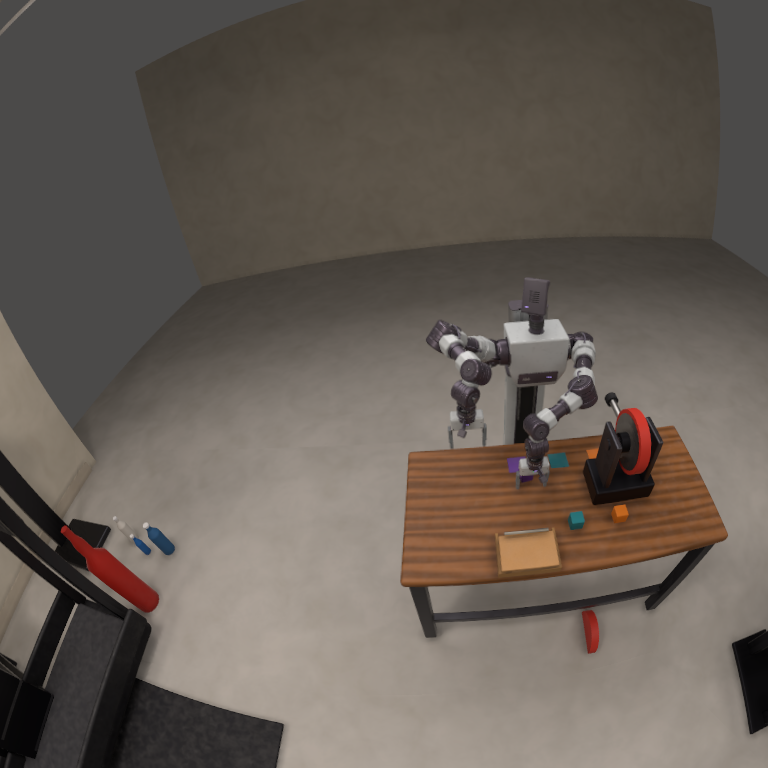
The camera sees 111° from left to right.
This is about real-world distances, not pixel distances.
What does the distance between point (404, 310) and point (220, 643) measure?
383.4 centimetres

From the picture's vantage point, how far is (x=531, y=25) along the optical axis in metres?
3.840

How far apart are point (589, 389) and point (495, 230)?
18.109ft

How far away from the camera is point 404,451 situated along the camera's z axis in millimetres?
2837

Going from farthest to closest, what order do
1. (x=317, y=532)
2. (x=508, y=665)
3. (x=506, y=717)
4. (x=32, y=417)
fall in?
(x=32, y=417)
(x=317, y=532)
(x=508, y=665)
(x=506, y=717)

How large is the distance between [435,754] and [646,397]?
2914 millimetres

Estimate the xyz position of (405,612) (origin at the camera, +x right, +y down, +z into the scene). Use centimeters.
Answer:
(11.5, 122.2, 187.8)

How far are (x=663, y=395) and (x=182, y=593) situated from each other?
3.902 meters

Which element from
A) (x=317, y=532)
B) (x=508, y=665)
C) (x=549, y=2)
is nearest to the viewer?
(x=508, y=665)

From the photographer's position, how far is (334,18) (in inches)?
159.74

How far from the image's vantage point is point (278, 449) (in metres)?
3.073

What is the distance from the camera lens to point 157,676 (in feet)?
5.324

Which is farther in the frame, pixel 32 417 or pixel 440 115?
pixel 440 115

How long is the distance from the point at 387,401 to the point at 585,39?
615.0 centimetres

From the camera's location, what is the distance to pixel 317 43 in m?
4.327

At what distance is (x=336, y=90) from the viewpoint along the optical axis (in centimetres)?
481.3

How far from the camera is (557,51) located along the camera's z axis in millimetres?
4036

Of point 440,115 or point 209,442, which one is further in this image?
point 440,115

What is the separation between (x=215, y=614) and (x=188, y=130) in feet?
22.757

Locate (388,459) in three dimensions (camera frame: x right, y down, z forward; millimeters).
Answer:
(32, 540, 2801)

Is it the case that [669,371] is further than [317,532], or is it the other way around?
[669,371]

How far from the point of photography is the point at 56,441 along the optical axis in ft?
9.268

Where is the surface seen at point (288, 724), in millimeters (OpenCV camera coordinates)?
(-476, 1697, 1421)
